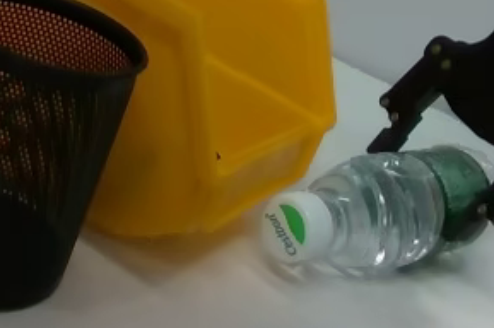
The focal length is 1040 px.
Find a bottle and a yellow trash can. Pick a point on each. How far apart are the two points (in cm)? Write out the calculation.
Bottle: pixel (387, 210), depth ≈ 52.0 cm
Yellow trash can: pixel (231, 110), depth ≈ 57.0 cm
Offset in the image plane ≈ 9.1 cm
Depth offset = 57.0 - 52.0 = 5.0 cm
Total distance = √(offset in the image plane² + depth offset²) = √(9.1² + 5.0²) = 10.4 cm
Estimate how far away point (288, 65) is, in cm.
55.7
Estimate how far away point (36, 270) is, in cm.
40.9
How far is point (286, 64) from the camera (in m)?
0.56
